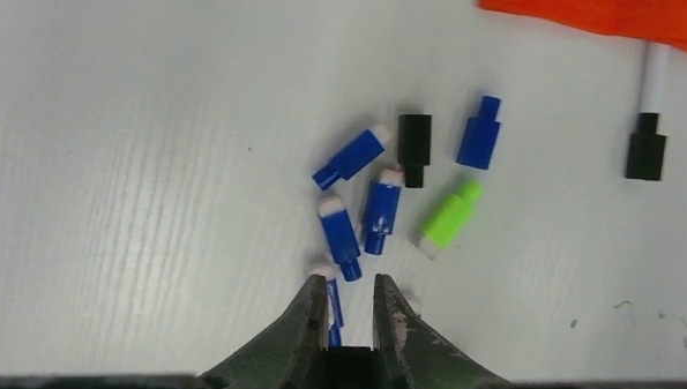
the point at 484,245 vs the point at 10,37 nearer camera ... The point at 10,37
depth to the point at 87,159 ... 217 mm
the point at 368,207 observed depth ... 228 mm
